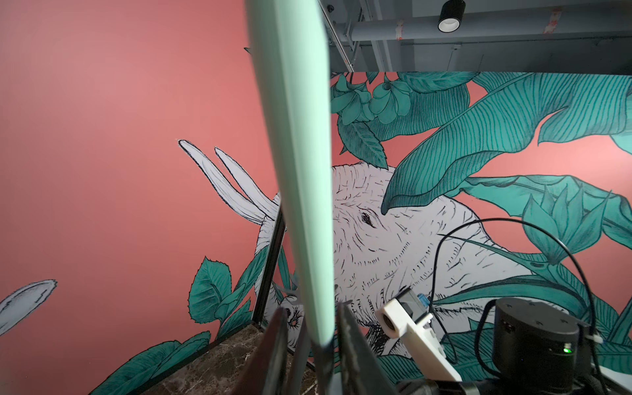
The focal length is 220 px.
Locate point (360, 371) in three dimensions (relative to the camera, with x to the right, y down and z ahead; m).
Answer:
(0.014, 0.047, 0.061)

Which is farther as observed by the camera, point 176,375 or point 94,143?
point 176,375

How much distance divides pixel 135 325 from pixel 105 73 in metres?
0.495

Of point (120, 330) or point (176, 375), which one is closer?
point (120, 330)

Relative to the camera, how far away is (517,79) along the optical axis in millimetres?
575

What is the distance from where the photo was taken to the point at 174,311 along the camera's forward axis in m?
0.586

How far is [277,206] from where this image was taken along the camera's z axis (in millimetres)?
878

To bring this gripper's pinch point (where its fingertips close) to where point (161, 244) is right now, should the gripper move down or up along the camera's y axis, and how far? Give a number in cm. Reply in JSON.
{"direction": "down", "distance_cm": 6.6}

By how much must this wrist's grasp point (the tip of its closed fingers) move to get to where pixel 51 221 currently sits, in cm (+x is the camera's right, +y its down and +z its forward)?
(-41.9, -0.5, 26.2)

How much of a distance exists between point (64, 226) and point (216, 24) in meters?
0.488

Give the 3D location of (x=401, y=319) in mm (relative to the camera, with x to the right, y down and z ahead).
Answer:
(99, 131, 241)

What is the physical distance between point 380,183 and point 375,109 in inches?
9.31

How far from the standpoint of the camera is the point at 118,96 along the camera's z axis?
1.297 ft

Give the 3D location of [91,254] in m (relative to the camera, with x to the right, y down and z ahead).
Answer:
(-0.407, 0.110, 0.411)

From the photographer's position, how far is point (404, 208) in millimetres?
687

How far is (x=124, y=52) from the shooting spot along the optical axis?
1.281 ft

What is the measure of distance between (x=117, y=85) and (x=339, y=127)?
2.018 ft

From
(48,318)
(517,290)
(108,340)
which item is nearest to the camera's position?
(48,318)

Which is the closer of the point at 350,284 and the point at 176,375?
the point at 176,375

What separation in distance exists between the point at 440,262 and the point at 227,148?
67.7cm

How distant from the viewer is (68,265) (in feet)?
1.265

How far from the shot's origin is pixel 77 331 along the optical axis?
1.365 ft

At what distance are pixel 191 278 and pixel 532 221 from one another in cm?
89.5

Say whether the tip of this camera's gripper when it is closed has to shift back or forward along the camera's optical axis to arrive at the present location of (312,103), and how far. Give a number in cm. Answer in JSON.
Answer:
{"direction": "back", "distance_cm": 5.4}

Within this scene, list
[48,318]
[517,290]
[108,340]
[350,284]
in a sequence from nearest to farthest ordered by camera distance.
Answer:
1. [48,318]
2. [108,340]
3. [517,290]
4. [350,284]

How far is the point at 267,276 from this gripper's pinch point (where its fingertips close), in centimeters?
86.0

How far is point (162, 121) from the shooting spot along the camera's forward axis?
0.468 m
